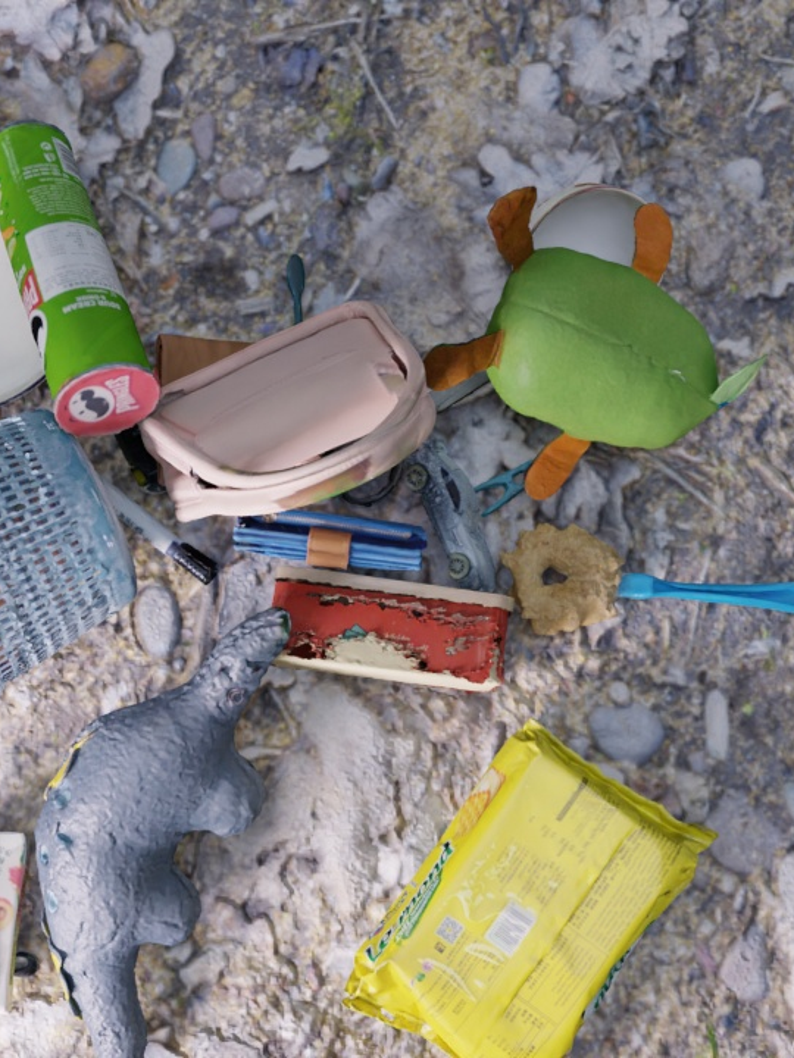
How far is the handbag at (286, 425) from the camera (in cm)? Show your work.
Edge pixels: (160, 479), (423, 361)
True size across the line of sight ≈ 18.8 cm
Apparent size = √((423 - 160)² + (479 - 361)²) = 288 px
Focal length ≈ 1350 px
Distance = focal length × true size / apparent size = 1350 × 18.8 / 288 = 88.1 cm
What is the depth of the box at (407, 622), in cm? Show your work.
Edge pixels: (271, 603), (506, 637)
True size across the line of sight ≈ 16.8 cm
Apparent size = √((506 - 271)² + (637 - 603)²) = 237 px
Distance = focal length × true size / apparent size = 1350 × 16.8 / 237 = 95.7 cm
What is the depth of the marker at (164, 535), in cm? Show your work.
Edge pixels: (105, 493), (216, 578)
True size across the line of sight ≈ 10.4 cm
Apparent size = √((216 - 105)² + (578 - 493)²) = 140 px
Distance = focal length × true size / apparent size = 1350 × 10.4 / 140 = 100.3 cm
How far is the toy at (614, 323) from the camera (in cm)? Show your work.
Edge pixels: (501, 195), (664, 448)
True size across the line of sight ≈ 21.3 cm
Apparent size = √((664 - 501)² + (448 - 195)²) = 301 px
Distance = focal length × true size / apparent size = 1350 × 21.3 / 301 = 95.5 cm
